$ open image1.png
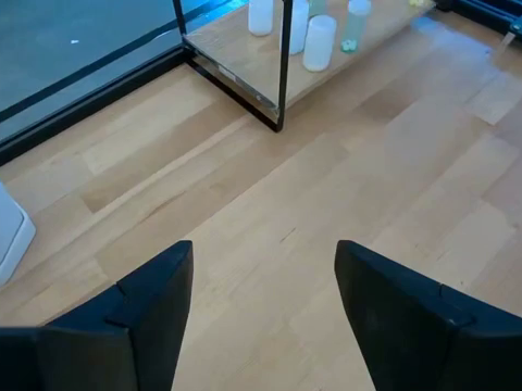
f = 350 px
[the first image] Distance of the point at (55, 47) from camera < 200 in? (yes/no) Yes
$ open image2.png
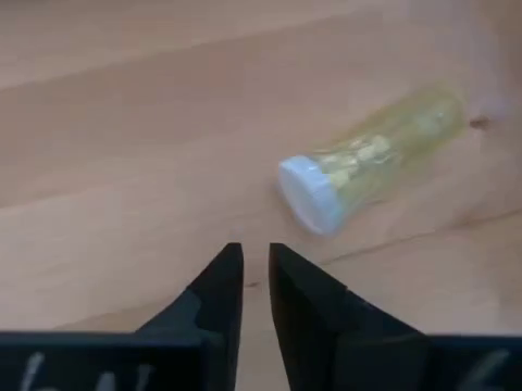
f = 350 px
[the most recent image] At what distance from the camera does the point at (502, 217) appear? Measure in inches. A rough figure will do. Depth: 5 in.
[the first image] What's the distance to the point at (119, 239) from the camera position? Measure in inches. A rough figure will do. 15 in or so.
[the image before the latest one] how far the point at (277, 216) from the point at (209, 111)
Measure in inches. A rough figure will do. About 7 in apart.
